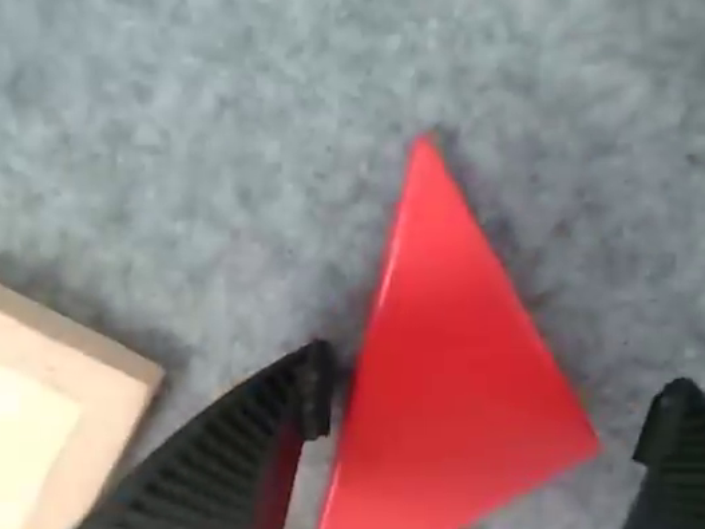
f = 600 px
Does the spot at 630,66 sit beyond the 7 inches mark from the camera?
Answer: No.
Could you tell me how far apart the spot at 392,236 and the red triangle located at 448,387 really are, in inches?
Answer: Close to 1.2 inches.
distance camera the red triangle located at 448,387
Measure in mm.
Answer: It's about 112 millimeters away.
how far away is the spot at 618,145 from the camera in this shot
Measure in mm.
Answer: The depth is 106 millimeters.
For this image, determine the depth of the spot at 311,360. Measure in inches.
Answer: Maybe 4.3 inches.
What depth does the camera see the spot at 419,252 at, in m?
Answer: Roughly 0.108 meters from the viewpoint.
